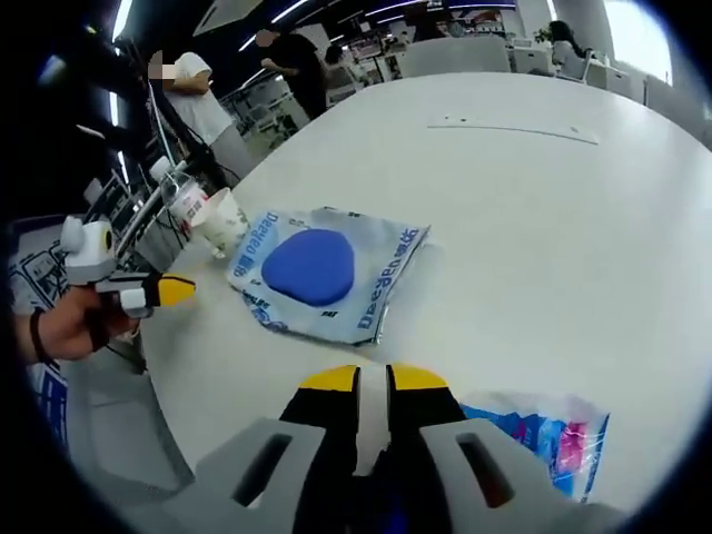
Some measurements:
The distance from the camera to the spot at pixel (381, 274) is 17 centimeters.
Between the spot at pixel (184, 164) and the spot at pixel (520, 198), the distance is 61 centimeters.
The camera is separated from the spot at pixel (184, 164) by 38 centimeters.
The distance between the lens and the spot at pixel (245, 225) is 26 centimeters.
The Euclidean distance from the spot at pixel (408, 254) to the spot at pixel (530, 354) measures 11 centimeters.
